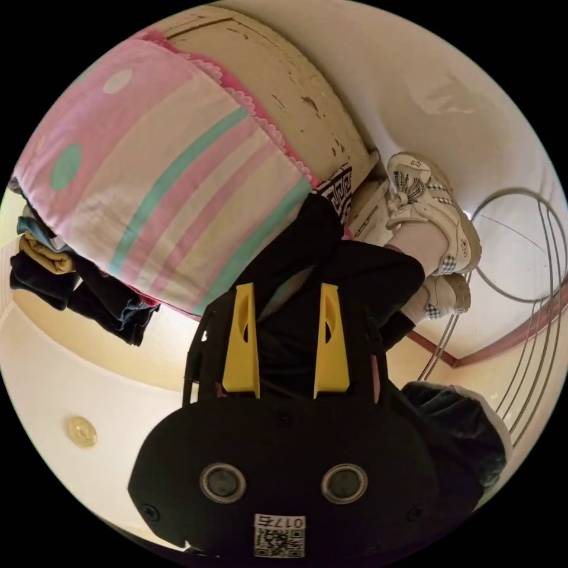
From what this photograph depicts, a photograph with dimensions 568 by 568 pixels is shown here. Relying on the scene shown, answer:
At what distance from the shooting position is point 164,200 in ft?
0.53

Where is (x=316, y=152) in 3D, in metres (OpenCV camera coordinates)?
(0.064, -0.261, 0.245)

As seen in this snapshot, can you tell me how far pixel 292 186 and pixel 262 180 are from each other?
0.06 m

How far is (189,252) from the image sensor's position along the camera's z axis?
0.22 meters

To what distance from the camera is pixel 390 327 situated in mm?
369

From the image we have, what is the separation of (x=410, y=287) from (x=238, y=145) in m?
0.35

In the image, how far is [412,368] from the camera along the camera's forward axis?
4.170ft

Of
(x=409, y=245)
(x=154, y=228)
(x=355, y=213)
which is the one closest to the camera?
(x=154, y=228)

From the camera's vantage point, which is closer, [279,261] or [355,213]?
[279,261]

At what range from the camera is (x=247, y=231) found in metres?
0.25

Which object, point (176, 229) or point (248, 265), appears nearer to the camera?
point (176, 229)

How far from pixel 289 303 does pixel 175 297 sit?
213 millimetres

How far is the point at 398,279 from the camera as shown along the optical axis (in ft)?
0.77

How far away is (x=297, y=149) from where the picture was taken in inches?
8.81

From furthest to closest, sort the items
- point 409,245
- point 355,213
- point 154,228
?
point 355,213, point 409,245, point 154,228

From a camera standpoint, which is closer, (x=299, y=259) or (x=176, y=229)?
(x=176, y=229)

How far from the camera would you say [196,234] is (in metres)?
0.21

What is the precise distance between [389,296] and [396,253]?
73 millimetres

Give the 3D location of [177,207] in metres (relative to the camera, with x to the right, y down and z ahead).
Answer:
(-0.138, -0.108, 0.175)

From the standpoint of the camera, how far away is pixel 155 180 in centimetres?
14.0

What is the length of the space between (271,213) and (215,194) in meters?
0.10

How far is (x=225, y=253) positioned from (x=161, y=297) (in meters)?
0.13

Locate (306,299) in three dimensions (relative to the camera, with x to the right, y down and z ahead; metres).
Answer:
(0.044, 0.018, 0.301)
